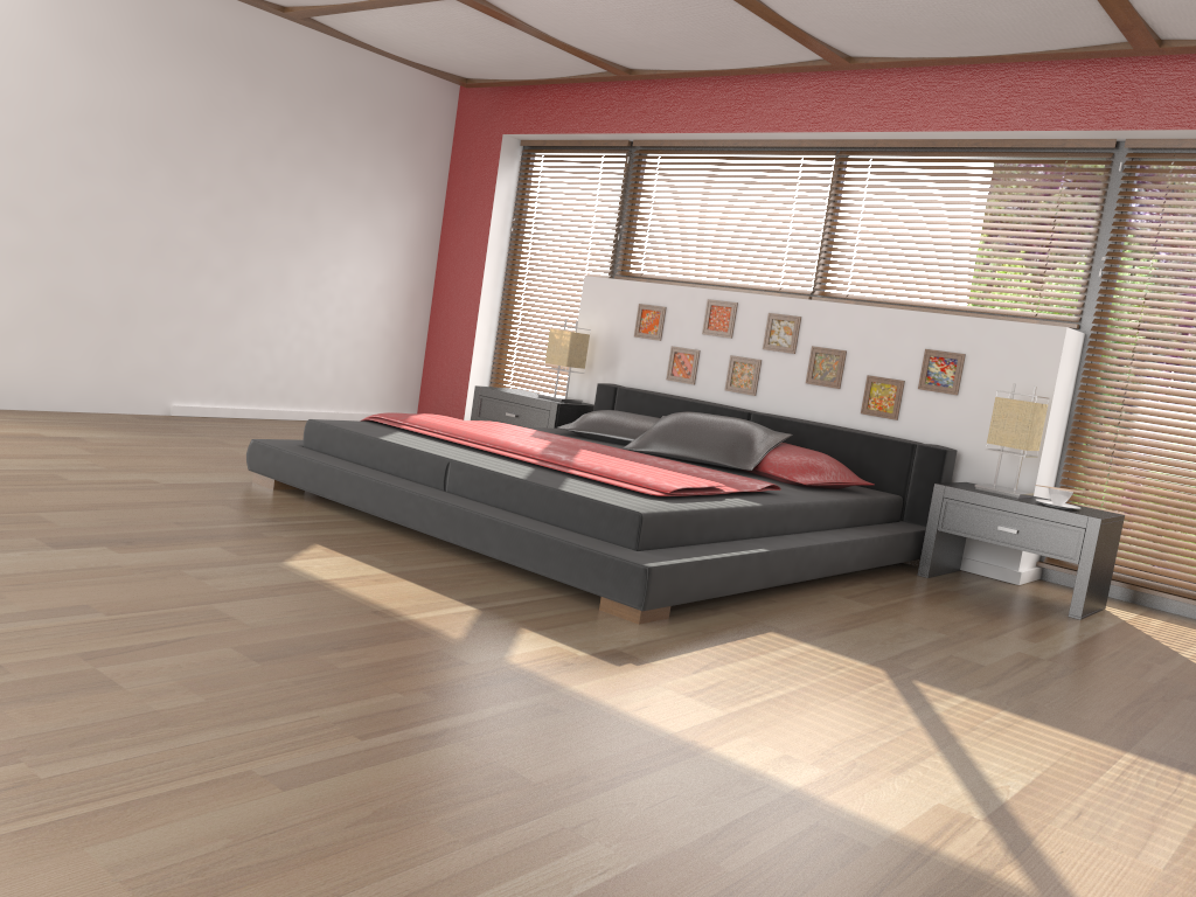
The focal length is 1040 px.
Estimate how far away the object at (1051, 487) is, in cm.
439.5
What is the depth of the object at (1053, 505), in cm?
441.3
